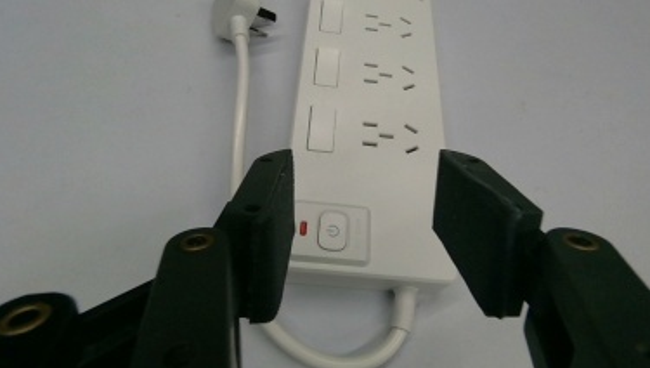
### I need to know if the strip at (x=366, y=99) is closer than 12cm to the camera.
nope

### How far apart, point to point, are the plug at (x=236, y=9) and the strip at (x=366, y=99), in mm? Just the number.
101

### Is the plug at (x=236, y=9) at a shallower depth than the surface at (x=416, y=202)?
nope

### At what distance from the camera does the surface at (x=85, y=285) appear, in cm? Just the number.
18.1

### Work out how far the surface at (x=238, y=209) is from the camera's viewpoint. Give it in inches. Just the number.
3.2

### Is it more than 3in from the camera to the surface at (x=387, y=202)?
yep

